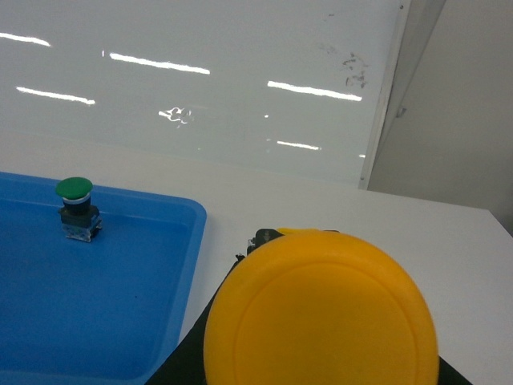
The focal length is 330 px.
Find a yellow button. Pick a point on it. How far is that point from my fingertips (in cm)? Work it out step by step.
Where the fingertips would meet: at (290, 277), depth: about 10.1 cm
Yellow button: at (321, 309), depth: about 6.0 cm
Forward = object depth - fingertip depth = 6.0 - 10.1 = -4.1 cm
Right of the fingertips: about 0.2 cm
Down from the fingertips: about -0.3 cm
Distance = sqrt(forward^2 + right^2 + down^2) = sqrt((-4.1)^2 + 0.2^2 + (-0.3)^2) = 4.1 cm
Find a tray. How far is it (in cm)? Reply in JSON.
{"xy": [80, 296], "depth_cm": 34.4}
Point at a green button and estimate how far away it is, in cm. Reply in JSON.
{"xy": [78, 210], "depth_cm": 37.3}
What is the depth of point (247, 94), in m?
0.587
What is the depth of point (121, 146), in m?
0.600
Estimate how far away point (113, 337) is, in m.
0.315
